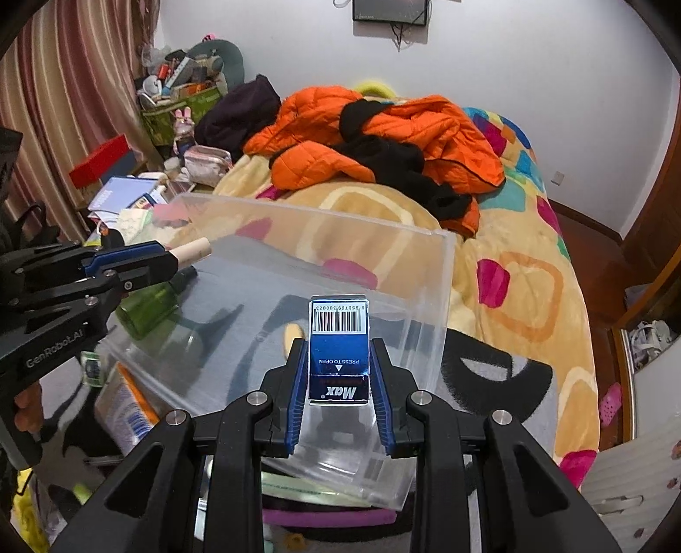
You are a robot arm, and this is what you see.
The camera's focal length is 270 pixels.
- true distance the surface at (x=145, y=191) to the surface at (x=128, y=354) (mm): 744
- larger camera distance the surface at (x=479, y=459) or the surface at (x=358, y=114): surface at (x=358, y=114)
- the surface at (x=363, y=78) depth (mm): 1298
- direct distance the surface at (x=479, y=459)–the surface at (x=472, y=293) (mm): 406
- lens-to-surface at (x=145, y=191) distance (mm): 680
- the surface at (x=334, y=89) depth (mm): 599
- closest between the surface at (x=128, y=354) and the surface at (x=472, y=293): surface at (x=128, y=354)
